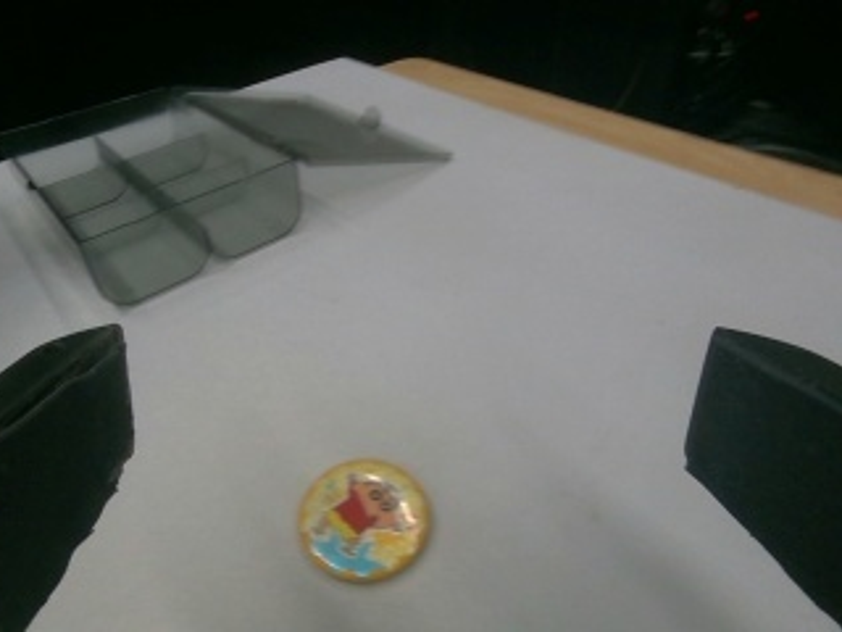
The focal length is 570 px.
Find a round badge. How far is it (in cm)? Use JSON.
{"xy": [364, 509], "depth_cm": 19.3}
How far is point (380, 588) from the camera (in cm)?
17.8
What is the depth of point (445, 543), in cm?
18.8
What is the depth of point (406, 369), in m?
0.249
